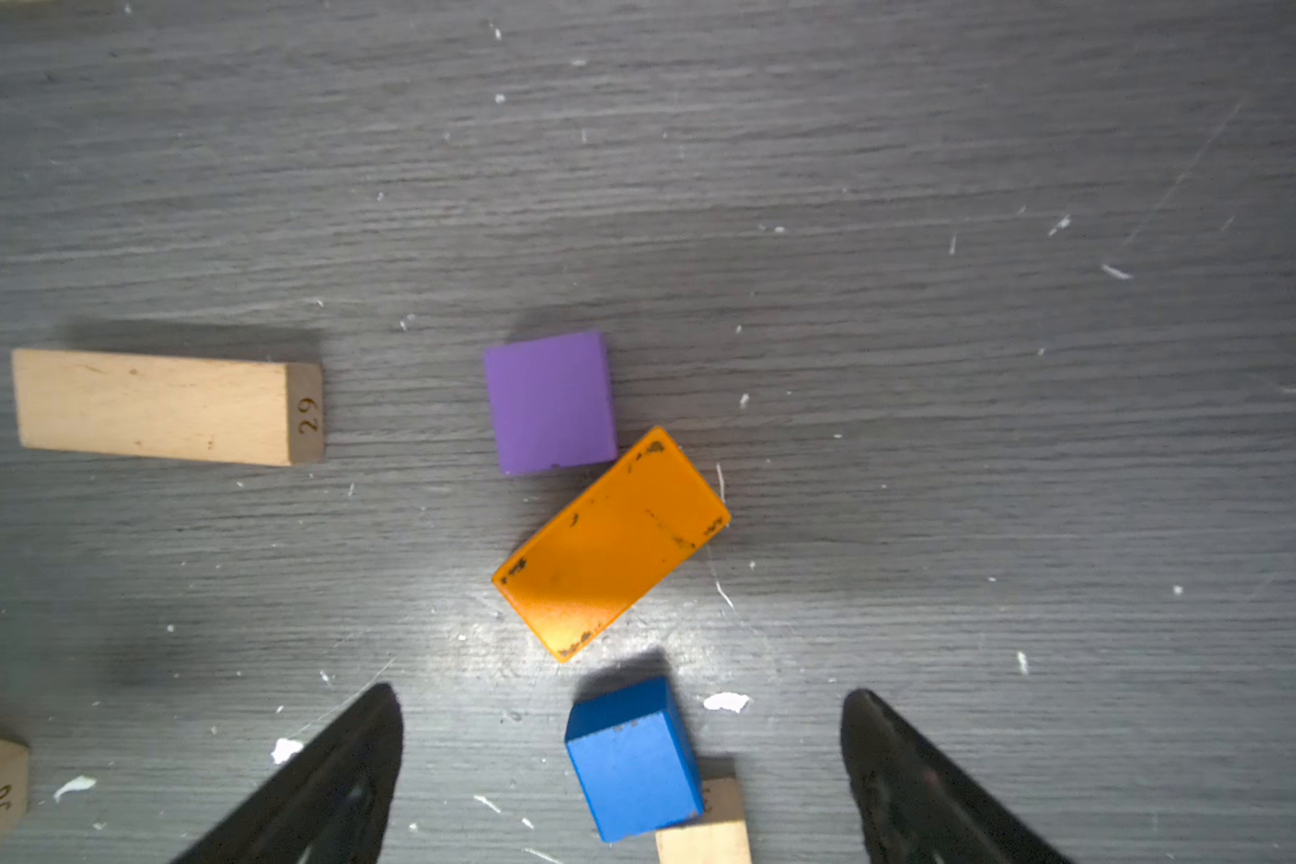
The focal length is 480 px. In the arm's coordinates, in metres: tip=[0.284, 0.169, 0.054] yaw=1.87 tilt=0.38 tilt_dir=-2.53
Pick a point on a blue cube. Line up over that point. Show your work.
Blue cube: at (624, 733)
Going straight down, the gripper lands at: (635, 607)
Error right in the image: about -0.002 m
Error up in the image: about -0.026 m
Image right, in the arm's axes = (cos(yaw), sin(yaw)) = (cos(1.87), sin(1.87)) = (-0.295, 0.956)
Image up, in the arm's axes = (-sin(yaw), cos(yaw)) = (-0.956, -0.295)
Move = error right * image right + error up * image up = -0.002 * (-0.295, 0.956) + (-0.026) * (-0.956, -0.295) = (0.025, 0.006) m
Goal = tip + move = (0.284, 0.169) + (0.025, 0.006) = (0.309, 0.175) m
Length of the move = sqrt(0.025^2 + 0.006^2) = 0.026 m
Already lined up (within 0.02 m)? 0.026 >= 0.02, so no
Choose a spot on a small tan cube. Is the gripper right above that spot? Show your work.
Small tan cube: at (720, 832)
Going straight down, the gripper lands at: (635, 607)
Error right in the image: about 0.025 m
Error up in the image: about -0.053 m
Image right, in the arm's axes = (cos(yaw), sin(yaw)) = (cos(1.87), sin(1.87)) = (-0.295, 0.956)
Image up, in the arm's axes = (-sin(yaw), cos(yaw)) = (-0.956, -0.295)
Move = error right * image right + error up * image up = 0.025 * (-0.295, 0.956) + (-0.053) * (-0.956, -0.295) = (0.043, 0.040) m
Goal = tip + move = (0.284, 0.169) + (0.043, 0.040) = (0.327, 0.209) m
Length of the move = sqrt(0.043^2 + 0.040^2) = 0.059 m
Lined up (within 0.02 m)? 0.059 >= 0.02, so no
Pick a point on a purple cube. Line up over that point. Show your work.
Purple cube: at (547, 376)
Going straight down, the gripper lands at: (635, 607)
Error right in the image: about -0.020 m
Error up in the image: about 0.061 m
Image right, in the arm's axes = (cos(yaw), sin(yaw)) = (cos(1.87), sin(1.87)) = (-0.295, 0.956)
Image up, in the arm's axes = (-sin(yaw), cos(yaw)) = (-0.956, -0.295)
Move = error right * image right + error up * image up = -0.020 * (-0.295, 0.956) + 0.061 * (-0.956, -0.295) = (-0.052, -0.037) m
Goal = tip + move = (0.284, 0.169) + (-0.052, -0.037) = (0.232, 0.132) m
Length of the move = sqrt((-0.052)^2 + (-0.037)^2) = 0.064 m
Already lined up (within 0.02 m)? 0.064 >= 0.02, so no
